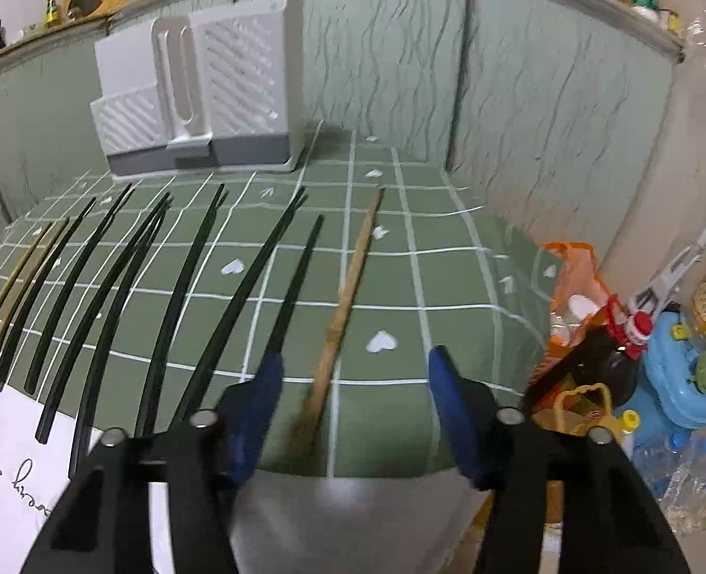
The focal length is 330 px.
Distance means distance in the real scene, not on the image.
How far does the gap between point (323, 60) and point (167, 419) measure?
61.5cm

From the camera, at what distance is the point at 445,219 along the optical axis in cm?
25.1

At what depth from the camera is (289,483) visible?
0.119 m

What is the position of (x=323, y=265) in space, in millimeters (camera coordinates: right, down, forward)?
(-19, -14, 213)

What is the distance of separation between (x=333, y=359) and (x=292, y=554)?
9.9 cm

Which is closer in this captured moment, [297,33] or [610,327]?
[297,33]

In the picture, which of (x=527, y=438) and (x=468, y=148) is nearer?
(x=527, y=438)

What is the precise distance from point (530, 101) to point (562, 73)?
87mm

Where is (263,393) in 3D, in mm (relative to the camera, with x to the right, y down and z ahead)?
(-28, 34, 97)

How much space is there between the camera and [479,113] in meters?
0.487

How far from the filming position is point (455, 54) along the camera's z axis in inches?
17.02

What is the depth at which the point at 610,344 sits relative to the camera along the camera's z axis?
14.48 inches

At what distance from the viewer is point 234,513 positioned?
10.6 cm

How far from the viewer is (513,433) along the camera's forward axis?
0.070m

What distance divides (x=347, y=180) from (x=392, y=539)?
0.285 m

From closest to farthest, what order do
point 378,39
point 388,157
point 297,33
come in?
point 297,33, point 388,157, point 378,39

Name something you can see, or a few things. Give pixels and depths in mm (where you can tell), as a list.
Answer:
- dark bottle [606,357]: 369 mm
- orange bag [574,267]: 527 mm
- blue plastic container [685,383]

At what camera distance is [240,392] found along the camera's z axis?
91mm
